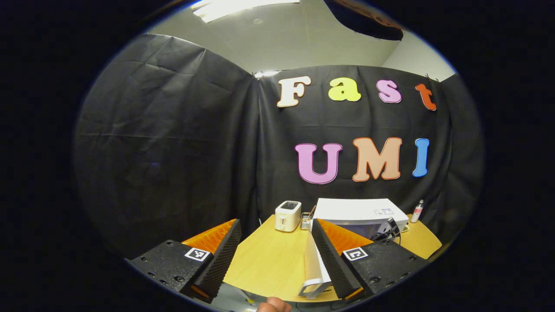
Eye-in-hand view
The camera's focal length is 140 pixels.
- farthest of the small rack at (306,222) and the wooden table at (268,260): the small rack
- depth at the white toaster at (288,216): 677 millimetres
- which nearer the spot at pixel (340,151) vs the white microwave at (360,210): the white microwave at (360,210)
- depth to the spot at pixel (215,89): 669 millimetres
